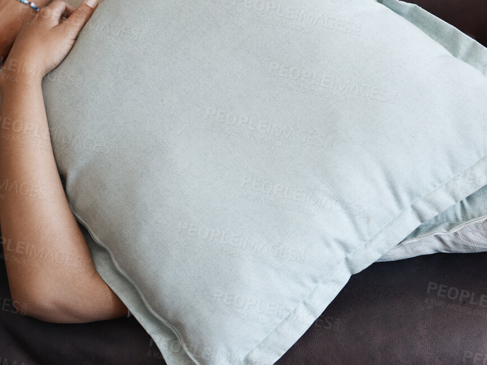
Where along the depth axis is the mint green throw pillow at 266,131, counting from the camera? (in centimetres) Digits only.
85.5

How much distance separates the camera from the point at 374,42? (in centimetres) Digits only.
88.5

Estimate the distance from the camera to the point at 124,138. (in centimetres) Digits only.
87.7

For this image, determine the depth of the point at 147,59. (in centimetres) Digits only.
90.3

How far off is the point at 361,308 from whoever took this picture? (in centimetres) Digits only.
92.8

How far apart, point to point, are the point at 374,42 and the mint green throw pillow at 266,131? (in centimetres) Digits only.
16.1

